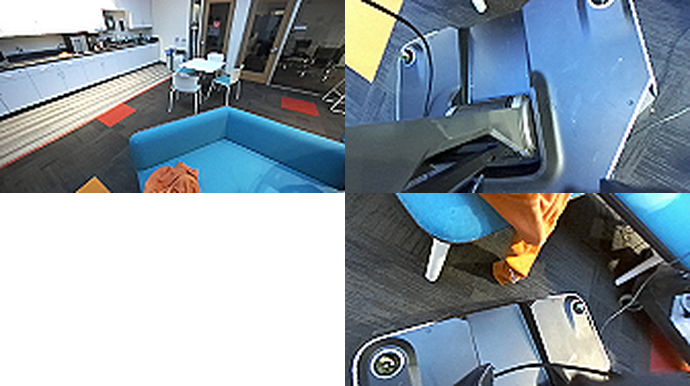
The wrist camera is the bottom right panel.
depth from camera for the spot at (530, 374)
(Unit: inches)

Roughly 20.5in

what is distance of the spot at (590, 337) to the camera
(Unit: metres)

Roughly 0.646m

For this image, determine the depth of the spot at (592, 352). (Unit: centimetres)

Roughly 63.0cm

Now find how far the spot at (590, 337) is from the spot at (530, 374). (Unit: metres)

Roughly 0.264m

